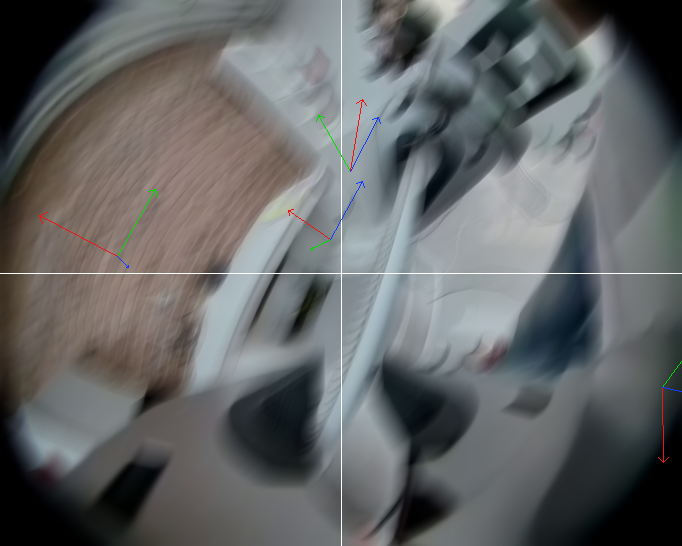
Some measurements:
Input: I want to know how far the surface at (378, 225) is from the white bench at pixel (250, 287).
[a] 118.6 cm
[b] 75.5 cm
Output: a
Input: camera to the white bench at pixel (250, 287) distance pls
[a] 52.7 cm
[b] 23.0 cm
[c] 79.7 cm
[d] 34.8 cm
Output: a
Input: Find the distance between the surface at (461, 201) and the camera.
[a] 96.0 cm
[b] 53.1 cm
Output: a
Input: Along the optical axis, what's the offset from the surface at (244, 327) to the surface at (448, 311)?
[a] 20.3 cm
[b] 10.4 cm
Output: a
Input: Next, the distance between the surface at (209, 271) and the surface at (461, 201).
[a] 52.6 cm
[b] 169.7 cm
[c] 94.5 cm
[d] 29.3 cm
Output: b
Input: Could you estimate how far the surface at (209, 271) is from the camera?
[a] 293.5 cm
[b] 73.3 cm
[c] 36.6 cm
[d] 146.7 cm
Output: b
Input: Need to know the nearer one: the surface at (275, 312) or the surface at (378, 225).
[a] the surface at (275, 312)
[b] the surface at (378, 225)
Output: a
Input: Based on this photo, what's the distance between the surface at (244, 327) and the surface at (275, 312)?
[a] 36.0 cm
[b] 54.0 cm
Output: b
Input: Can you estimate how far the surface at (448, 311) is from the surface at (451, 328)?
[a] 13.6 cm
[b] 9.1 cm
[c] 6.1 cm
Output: b
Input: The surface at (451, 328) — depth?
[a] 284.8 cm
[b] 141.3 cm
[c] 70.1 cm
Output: c
